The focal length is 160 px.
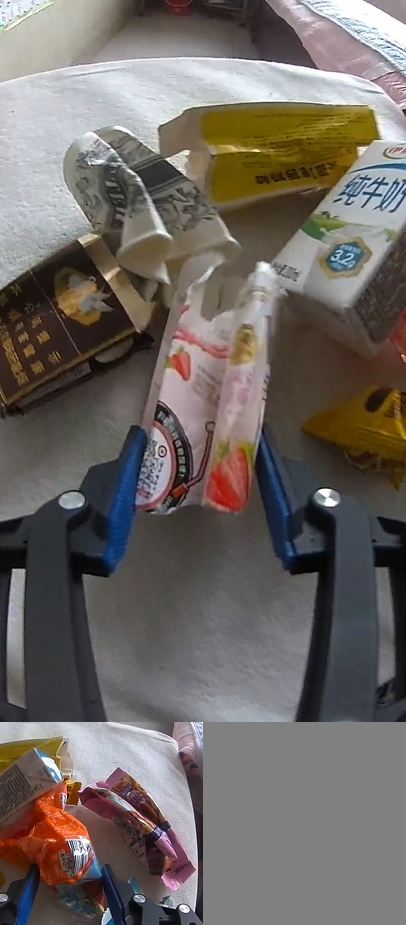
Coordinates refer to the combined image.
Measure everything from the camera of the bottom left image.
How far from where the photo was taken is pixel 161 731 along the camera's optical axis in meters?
1.271

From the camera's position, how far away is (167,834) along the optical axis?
157 millimetres

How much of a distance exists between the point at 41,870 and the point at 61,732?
298mm

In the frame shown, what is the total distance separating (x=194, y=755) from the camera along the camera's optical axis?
27.1 cm

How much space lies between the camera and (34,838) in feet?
0.366

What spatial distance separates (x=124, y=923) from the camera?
2.53 inches

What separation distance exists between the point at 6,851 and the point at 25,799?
0.166 ft

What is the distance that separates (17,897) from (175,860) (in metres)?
0.132

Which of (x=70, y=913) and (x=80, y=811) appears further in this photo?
(x=80, y=811)

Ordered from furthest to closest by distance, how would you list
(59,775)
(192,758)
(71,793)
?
(192,758) → (71,793) → (59,775)

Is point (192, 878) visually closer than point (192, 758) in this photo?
Yes

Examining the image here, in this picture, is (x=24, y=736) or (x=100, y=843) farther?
(x=24, y=736)

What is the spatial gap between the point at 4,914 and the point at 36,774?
104mm

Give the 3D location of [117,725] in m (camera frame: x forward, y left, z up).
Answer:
(0.321, -0.047, 0.226)

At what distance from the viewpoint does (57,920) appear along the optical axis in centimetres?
13.8

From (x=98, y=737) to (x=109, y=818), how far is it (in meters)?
0.210

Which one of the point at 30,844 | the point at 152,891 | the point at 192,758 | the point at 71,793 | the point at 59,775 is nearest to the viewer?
the point at 30,844

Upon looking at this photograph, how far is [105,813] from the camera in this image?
164mm

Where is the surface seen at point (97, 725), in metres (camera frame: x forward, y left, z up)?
(0.317, -0.001, 0.226)

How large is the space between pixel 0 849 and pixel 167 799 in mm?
233

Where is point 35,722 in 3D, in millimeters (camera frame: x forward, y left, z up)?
(311, 148, 254)

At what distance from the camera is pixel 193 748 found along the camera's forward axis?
276mm

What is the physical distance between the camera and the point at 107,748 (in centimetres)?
27.6
